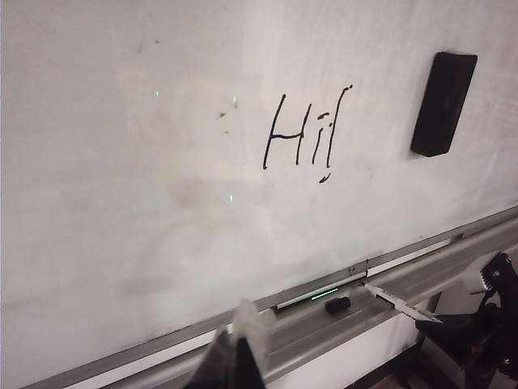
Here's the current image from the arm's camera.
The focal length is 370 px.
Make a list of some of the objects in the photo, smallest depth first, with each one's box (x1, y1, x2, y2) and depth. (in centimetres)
whiteboard: [2, 0, 518, 389]; 29.9 cm
black whiteboard eraser: [410, 52, 478, 157]; 43.9 cm
black whiteboard eraser: [325, 297, 351, 314]; 50.3 cm

